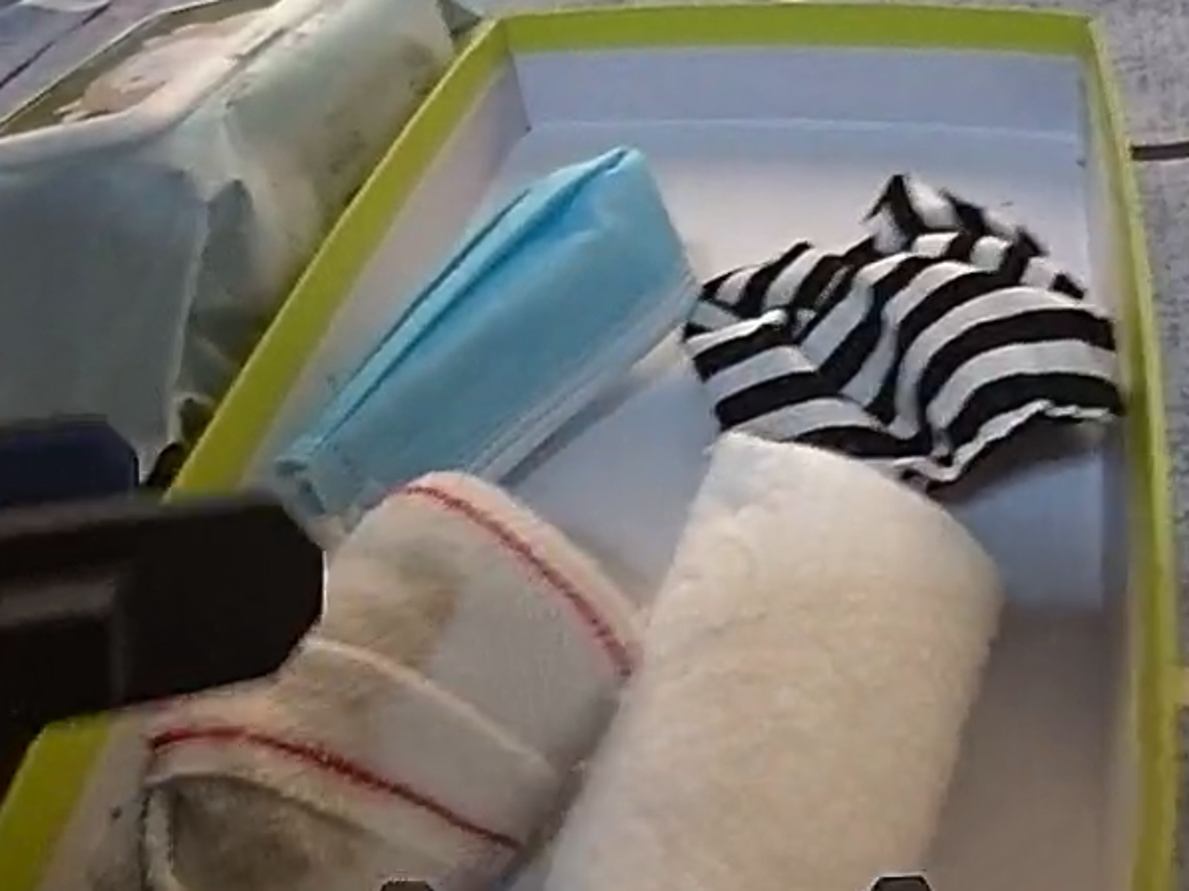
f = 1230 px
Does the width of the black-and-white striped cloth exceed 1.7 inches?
Yep
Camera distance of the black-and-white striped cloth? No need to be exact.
Approximately 8 inches
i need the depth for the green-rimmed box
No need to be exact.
Approximately 11 inches
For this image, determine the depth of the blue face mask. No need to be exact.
Approximately 8 inches
